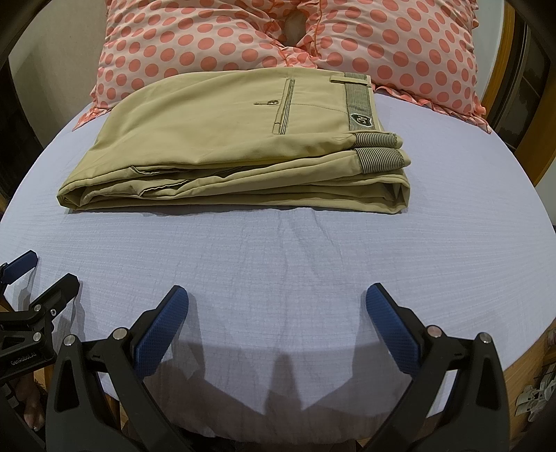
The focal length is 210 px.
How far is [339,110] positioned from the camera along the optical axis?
19.5 centimetres

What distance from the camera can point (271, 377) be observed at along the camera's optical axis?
9.0 centimetres

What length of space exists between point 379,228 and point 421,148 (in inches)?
5.72

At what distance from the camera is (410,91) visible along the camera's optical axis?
278 millimetres

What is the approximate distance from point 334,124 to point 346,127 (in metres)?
0.01

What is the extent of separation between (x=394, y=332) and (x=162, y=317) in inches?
3.95

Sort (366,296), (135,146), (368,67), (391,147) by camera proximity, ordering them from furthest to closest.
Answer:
(368,67) > (135,146) > (391,147) > (366,296)

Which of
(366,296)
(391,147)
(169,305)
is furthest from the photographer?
(391,147)

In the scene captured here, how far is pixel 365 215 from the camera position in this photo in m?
0.14

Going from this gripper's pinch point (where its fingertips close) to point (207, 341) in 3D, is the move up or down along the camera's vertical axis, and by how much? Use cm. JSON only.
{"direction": "down", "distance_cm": 2.6}

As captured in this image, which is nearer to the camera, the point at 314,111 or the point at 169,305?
the point at 169,305

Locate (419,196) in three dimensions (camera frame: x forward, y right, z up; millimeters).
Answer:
(155, 123, 25)

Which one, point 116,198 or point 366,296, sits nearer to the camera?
point 366,296

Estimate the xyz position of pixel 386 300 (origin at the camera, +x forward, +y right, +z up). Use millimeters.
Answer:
(86, 51, -35)

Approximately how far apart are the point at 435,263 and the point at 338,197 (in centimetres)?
8.9

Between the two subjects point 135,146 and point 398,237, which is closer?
point 398,237

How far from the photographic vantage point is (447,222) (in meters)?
0.14

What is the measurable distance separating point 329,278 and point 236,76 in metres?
0.25

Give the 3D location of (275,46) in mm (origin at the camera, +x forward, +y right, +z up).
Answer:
(301, -5, 341)

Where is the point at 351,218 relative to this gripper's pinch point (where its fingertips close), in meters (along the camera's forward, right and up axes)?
(0.013, 0.049, 0.042)

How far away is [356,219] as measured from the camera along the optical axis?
14.2 cm

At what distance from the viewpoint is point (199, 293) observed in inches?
4.51

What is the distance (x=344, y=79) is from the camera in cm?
22.1

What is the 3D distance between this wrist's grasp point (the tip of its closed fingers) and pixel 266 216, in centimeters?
4.6

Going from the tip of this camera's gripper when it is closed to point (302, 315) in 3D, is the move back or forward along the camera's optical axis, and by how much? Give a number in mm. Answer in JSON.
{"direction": "back", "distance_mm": 22}

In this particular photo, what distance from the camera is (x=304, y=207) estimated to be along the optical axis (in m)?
0.15
